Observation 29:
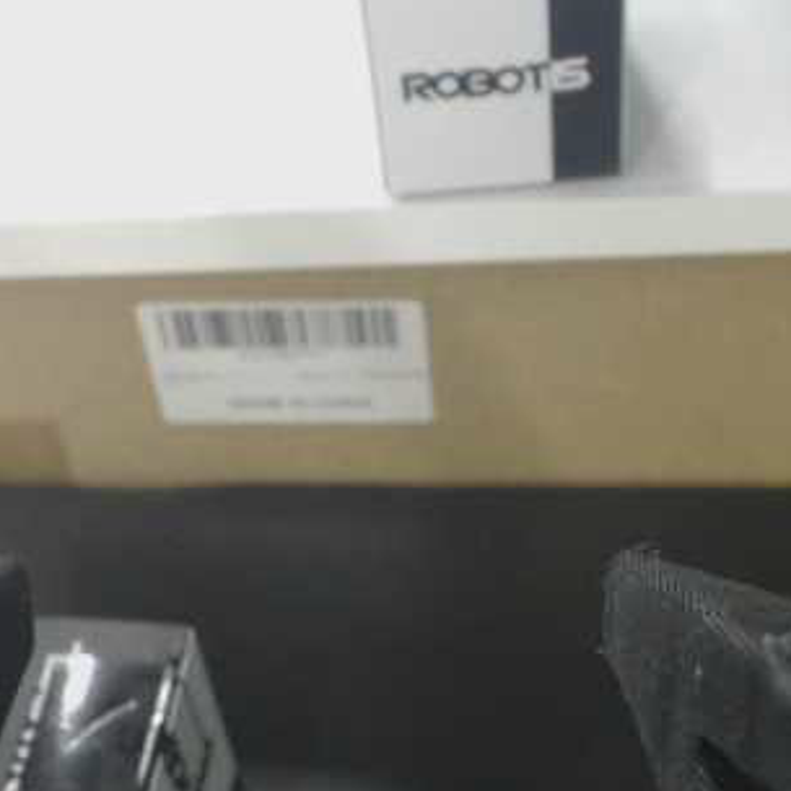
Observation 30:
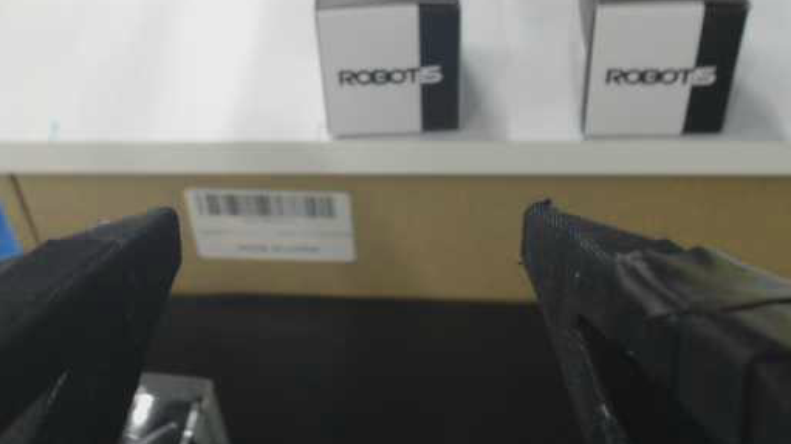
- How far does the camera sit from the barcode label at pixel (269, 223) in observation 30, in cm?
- It's 42.6 cm away.
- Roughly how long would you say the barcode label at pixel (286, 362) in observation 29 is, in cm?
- 7.0 cm, roughly.
